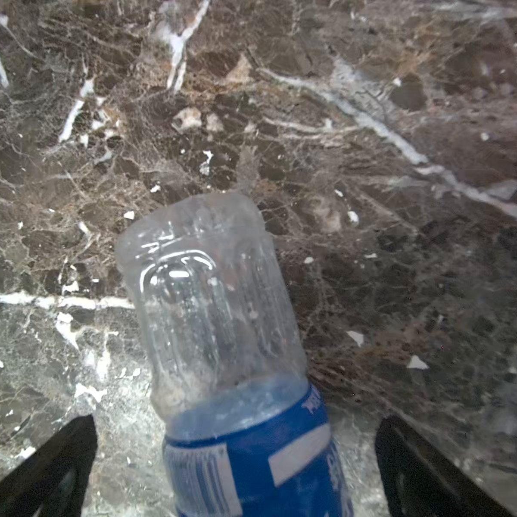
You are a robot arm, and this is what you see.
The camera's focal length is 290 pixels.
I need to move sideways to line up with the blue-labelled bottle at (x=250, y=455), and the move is 6 mm to the right.
